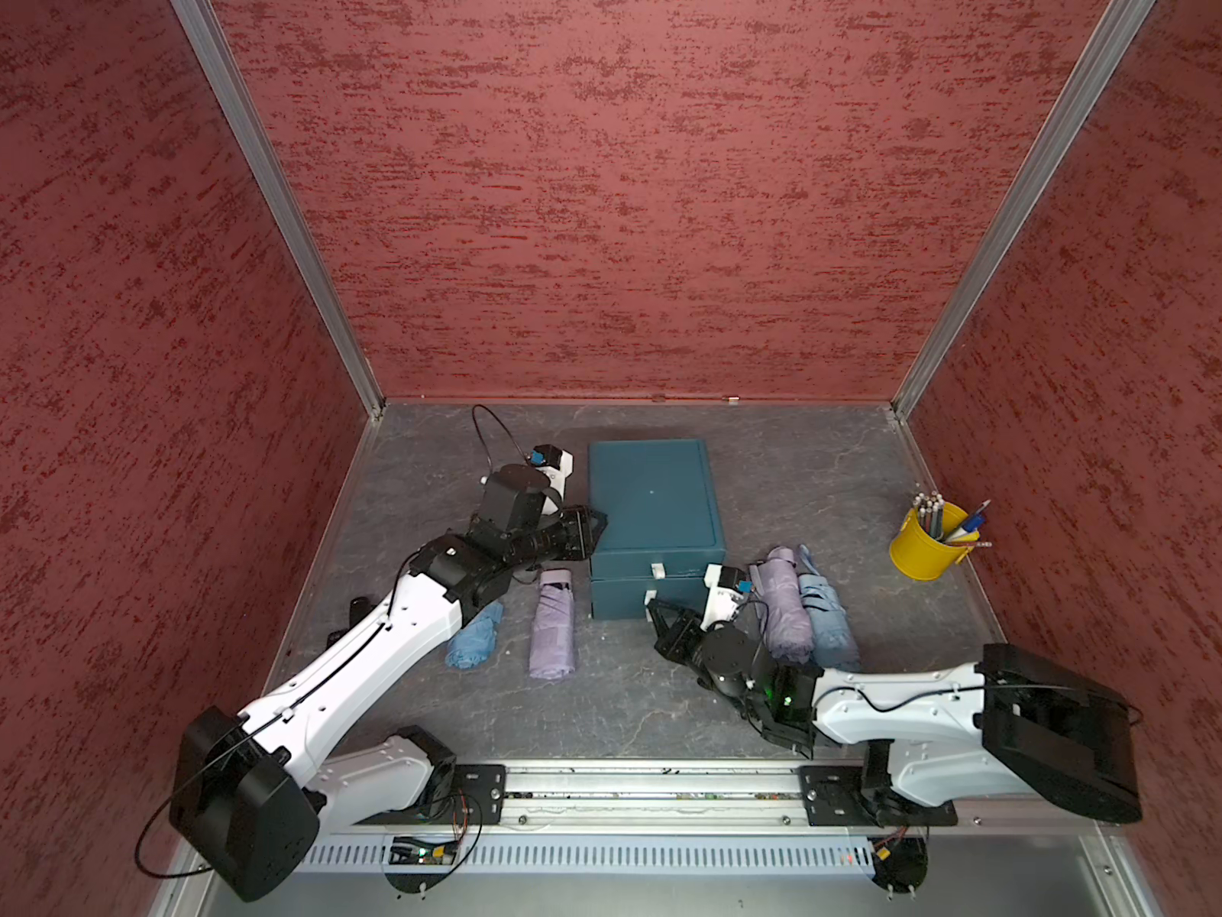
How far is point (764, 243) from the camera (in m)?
0.969
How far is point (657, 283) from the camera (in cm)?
103.3
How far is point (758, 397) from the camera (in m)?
1.270
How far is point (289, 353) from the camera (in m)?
0.952
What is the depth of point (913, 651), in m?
0.899
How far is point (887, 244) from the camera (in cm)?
98.2
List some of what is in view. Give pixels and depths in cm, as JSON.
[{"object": "pens in cup", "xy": [931, 507], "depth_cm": 85.5}, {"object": "yellow pen cup", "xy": [920, 555], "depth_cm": 92.1}]
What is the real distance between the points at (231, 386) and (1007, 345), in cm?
125.0
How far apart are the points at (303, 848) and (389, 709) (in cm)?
39.9
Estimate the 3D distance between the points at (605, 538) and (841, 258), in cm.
67.4
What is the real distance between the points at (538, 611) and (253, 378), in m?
0.578
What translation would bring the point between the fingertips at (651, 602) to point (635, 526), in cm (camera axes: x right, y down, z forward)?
-2.5, -11.6, -3.6
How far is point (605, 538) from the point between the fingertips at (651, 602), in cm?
13.1
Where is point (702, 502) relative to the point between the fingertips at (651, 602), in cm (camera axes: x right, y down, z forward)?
7.4, -14.7, -0.4
